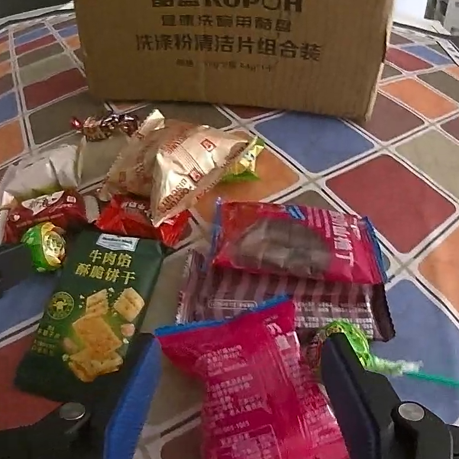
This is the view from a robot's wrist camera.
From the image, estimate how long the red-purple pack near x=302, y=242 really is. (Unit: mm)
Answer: 79 mm.
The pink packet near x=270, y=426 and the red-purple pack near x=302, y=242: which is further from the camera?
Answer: The red-purple pack.
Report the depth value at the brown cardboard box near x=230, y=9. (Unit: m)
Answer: 0.208 m.
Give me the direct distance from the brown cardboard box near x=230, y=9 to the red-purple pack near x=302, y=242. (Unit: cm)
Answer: 16.6 cm.
